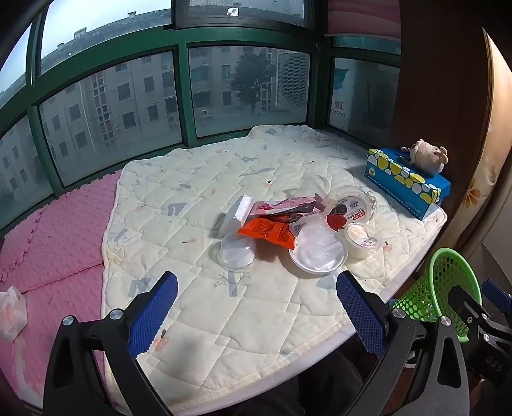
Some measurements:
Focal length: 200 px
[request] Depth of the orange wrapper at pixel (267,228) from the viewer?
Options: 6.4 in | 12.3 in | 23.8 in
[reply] 12.3 in
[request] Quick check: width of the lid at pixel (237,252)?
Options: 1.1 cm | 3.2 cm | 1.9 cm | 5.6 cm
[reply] 5.6 cm
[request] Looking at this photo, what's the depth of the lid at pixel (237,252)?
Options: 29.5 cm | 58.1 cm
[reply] 29.5 cm
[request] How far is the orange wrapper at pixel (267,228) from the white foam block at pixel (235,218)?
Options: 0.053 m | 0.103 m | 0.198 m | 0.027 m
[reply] 0.053 m
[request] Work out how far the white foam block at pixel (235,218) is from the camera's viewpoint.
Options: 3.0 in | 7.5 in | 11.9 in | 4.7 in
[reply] 11.9 in
